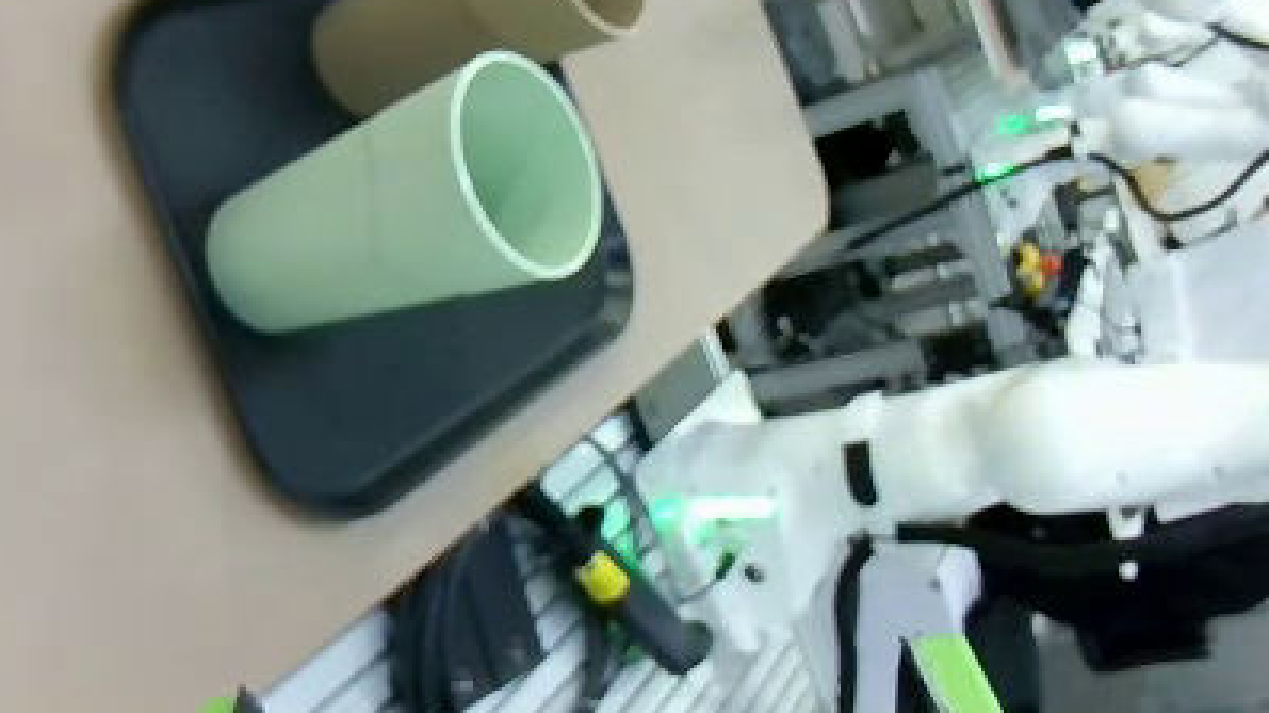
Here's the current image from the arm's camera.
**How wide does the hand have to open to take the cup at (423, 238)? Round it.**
From the image, the width of the cup at (423, 238) is estimated at 7cm.

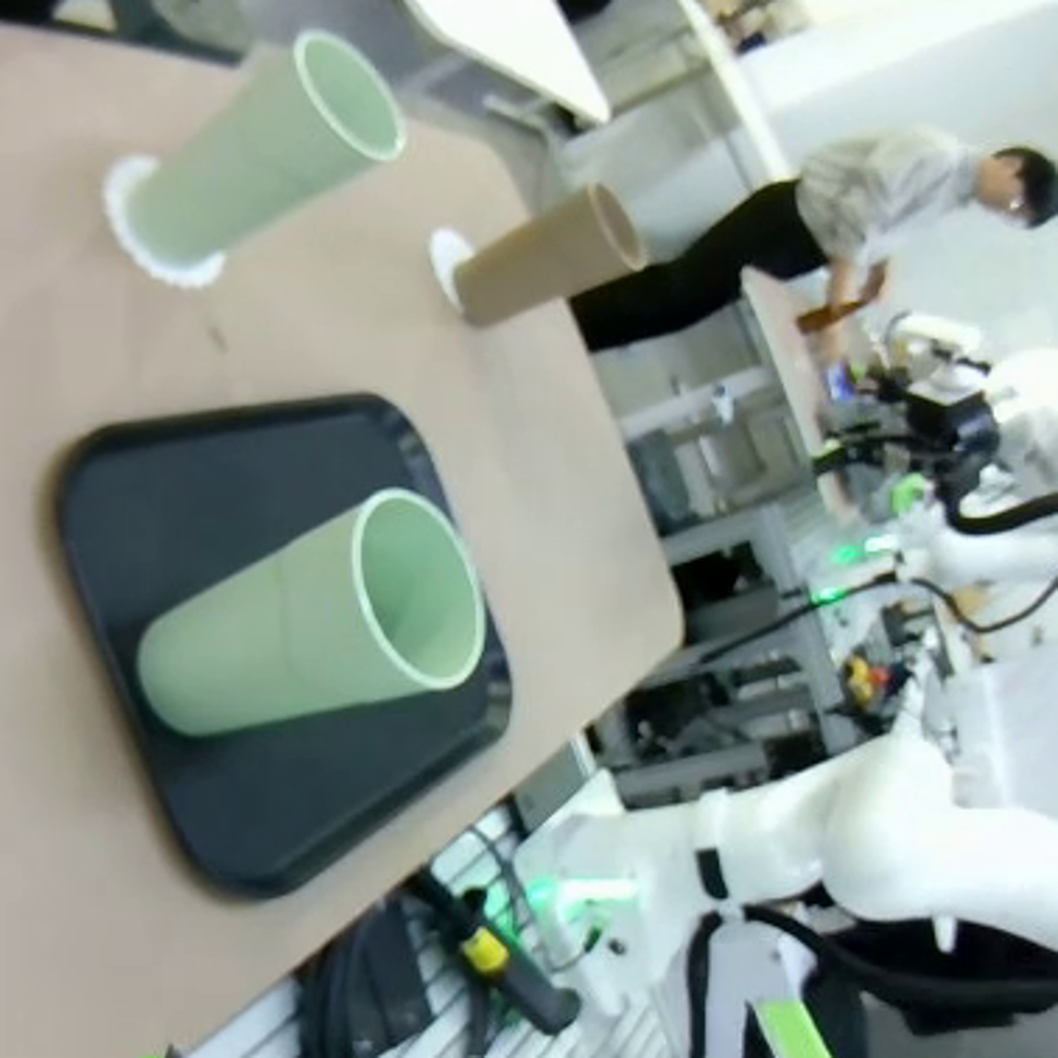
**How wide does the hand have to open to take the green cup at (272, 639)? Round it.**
From the image, the width of the green cup at (272, 639) is estimated at 7cm.

